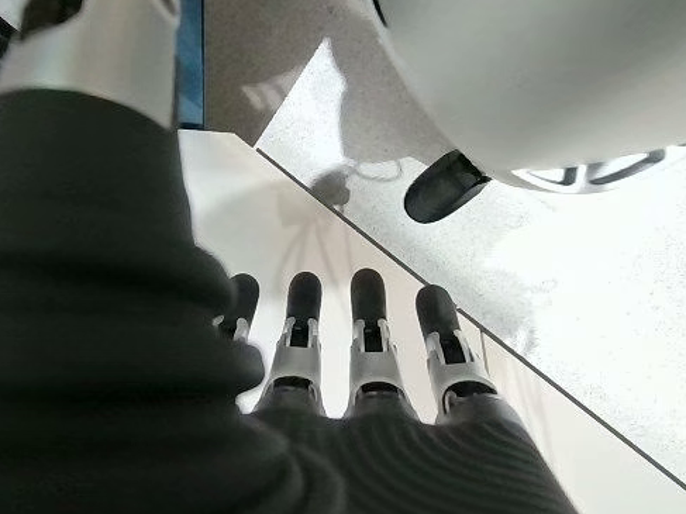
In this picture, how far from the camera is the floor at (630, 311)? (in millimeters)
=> 603 millimeters
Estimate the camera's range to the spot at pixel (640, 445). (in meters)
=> 0.639 meters
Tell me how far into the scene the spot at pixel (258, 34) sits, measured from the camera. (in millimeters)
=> 611 millimeters
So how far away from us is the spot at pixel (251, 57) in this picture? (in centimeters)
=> 62.1 centimeters
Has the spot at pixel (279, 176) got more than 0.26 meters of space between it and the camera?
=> yes
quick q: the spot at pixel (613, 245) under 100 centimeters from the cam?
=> yes
